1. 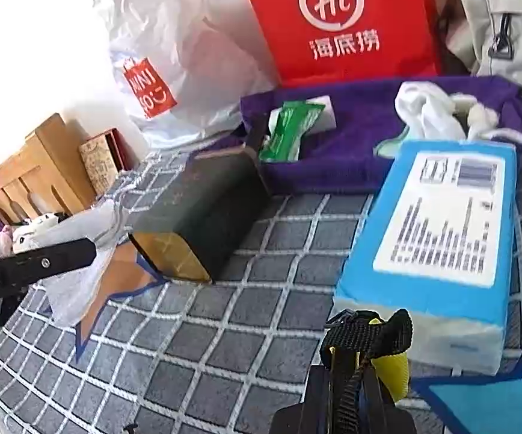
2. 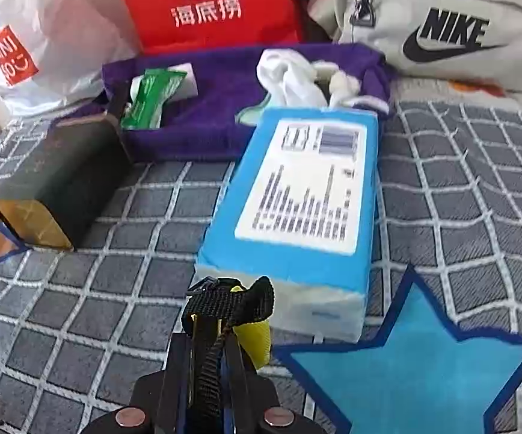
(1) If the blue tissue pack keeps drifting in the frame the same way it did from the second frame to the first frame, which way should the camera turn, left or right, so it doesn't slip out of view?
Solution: right
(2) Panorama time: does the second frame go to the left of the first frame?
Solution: no
